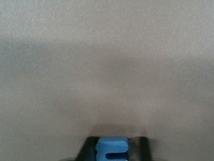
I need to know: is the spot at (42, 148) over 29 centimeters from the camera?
No.

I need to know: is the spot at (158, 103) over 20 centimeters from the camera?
No.

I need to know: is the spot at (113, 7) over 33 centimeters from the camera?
No.

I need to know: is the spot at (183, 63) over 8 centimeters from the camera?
Yes.

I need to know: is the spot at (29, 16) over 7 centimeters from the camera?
Yes.

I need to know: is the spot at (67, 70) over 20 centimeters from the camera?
No.

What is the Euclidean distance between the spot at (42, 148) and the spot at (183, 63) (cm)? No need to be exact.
12 centimeters or so.

